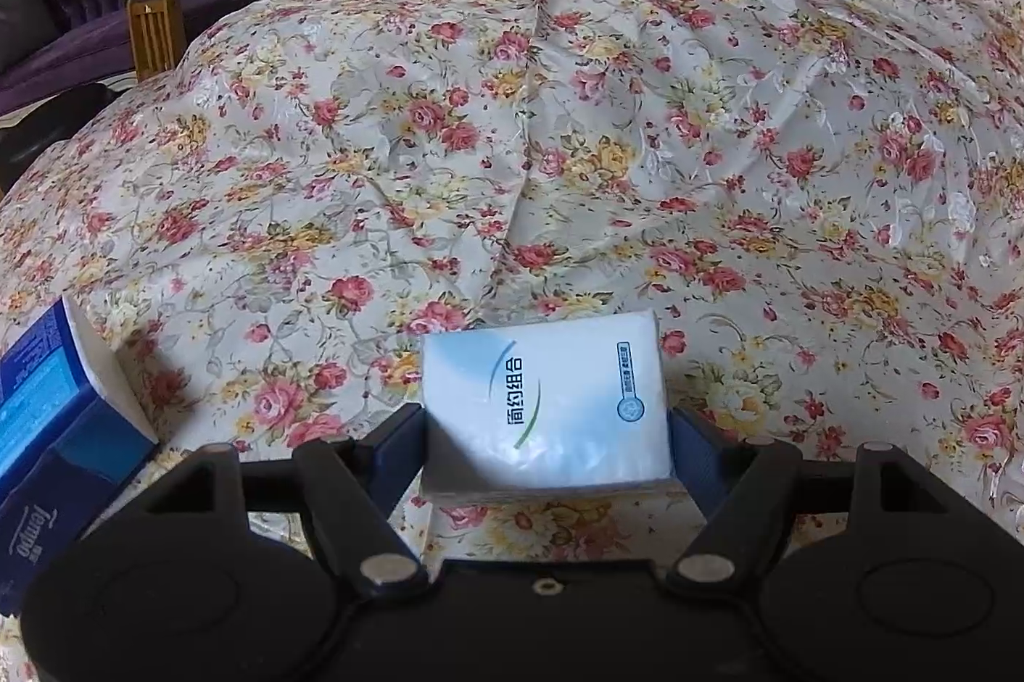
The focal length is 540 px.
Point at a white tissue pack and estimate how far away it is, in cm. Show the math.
Pixel: (550, 407)
Endpoints: (428, 418), (665, 398)
Size in the image = sqrt((665 - 428)**2 + (418 - 398)**2) = 238 px
Actual size ~ 6.0 cm
Depth = focal length * actual size / size in the image = 540 * 6.0 / 238 = 13.6 cm
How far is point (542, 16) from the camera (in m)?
0.387
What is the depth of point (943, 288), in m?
0.314
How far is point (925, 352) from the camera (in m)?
0.259
